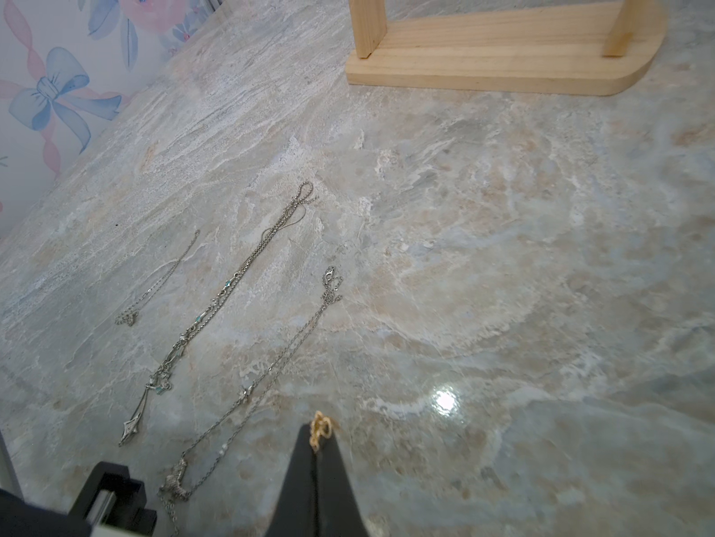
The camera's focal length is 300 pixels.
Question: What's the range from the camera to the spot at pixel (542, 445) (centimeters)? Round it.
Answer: roughly 16 centimeters

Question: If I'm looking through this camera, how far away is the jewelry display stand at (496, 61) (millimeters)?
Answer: roughly 274 millimeters

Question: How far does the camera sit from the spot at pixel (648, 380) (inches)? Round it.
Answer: roughly 6 inches

